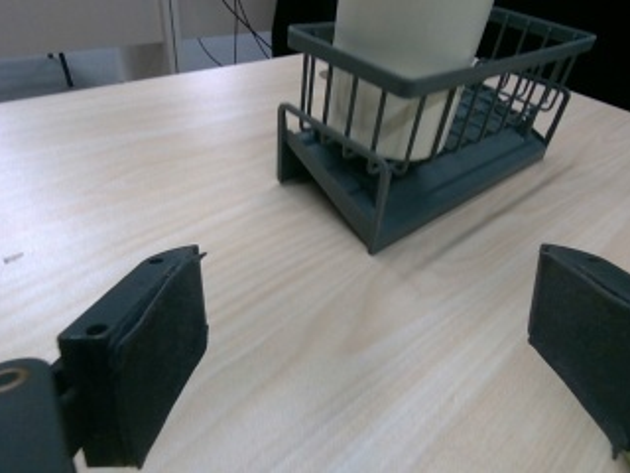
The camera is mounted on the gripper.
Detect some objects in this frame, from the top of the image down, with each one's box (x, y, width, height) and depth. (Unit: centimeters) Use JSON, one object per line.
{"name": "white cylindrical container", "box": [331, 0, 161, 160], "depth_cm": 20.4}
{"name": "dark gray dish rack", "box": [278, 8, 317, 246], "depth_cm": 37.6}
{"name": "black plastic part", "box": [278, 104, 267, 150], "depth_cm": 23.2}
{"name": "black plastic part", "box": [59, 246, 150, 221], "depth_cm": 7.1}

